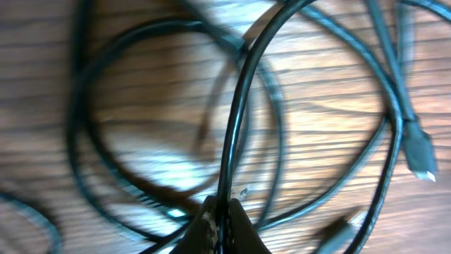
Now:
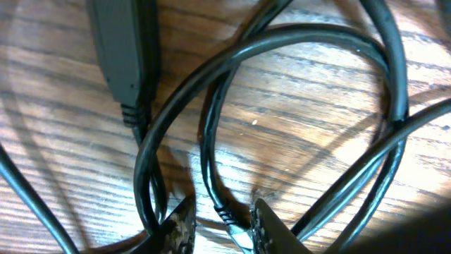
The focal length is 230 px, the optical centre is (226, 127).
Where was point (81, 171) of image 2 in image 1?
out of view
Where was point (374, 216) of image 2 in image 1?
[285, 166]
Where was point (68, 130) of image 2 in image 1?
out of view
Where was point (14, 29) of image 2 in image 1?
out of view
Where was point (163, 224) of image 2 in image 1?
on the gripper
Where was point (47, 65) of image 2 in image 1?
out of view
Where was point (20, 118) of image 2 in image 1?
out of view
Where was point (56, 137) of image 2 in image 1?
out of view
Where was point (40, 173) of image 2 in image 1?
out of view
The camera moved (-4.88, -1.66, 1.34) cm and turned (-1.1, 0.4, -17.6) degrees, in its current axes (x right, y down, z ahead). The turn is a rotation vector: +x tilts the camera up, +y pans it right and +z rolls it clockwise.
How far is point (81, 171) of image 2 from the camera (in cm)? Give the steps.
In image 1: out of view, so can't triangulate
Depth by eye: about 8.4 cm
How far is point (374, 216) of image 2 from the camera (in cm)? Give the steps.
In image 1: (285, 166)
Lens distortion: small
Corrected for the turn = (285, 166) rotated by (1.1, -0.4, 17.6) degrees = (269, 177)
Parallax in x = 269 - 374 = -105 px
Pixels from centre = 269 - 226 = 43 px
Depth = (focal length * move right - pixels from centre * move ahead) / parallax = (230 * (-4.88) - 43 * 1.34) / (-105) = (-1122.4 - 57.62) / (-105) = -1180.02 / (-105) = 11.2 cm
